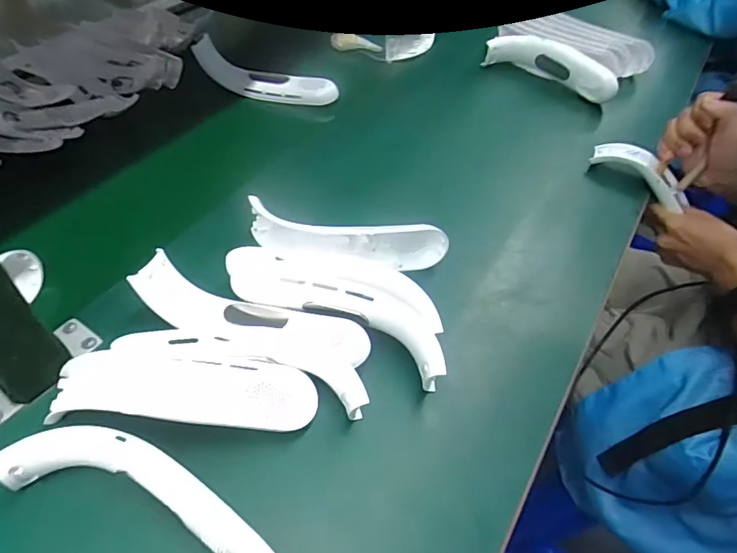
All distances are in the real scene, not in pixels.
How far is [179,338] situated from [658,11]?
1.166 metres

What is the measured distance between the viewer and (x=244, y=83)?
0.686m

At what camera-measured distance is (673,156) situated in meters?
0.618

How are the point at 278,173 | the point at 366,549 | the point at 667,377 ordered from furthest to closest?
the point at 667,377
the point at 278,173
the point at 366,549

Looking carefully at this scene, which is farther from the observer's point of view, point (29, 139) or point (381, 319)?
point (29, 139)

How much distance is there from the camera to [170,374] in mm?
366

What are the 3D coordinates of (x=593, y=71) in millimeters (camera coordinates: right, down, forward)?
(332, -303, 745)

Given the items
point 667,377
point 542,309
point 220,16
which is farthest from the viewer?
point 220,16

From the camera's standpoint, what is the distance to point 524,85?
0.808 m

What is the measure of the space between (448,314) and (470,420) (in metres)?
0.108

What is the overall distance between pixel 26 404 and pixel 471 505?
345 millimetres

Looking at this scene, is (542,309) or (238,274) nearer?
(238,274)

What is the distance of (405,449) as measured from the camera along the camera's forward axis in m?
0.386

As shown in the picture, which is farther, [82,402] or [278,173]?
[278,173]

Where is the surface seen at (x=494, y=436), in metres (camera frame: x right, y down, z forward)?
(0.099, 0.126, 0.394)

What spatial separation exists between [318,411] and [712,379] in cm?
51.8

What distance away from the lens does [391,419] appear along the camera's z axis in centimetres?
39.8

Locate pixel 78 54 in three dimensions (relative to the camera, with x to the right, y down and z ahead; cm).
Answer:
(-41.0, -31.4, 67.6)

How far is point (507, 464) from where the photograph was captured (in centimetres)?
38.1

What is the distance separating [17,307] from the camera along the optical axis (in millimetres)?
319

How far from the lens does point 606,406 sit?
0.723m

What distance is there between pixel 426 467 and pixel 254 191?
14.00 inches

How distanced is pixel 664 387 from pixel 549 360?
31.6cm
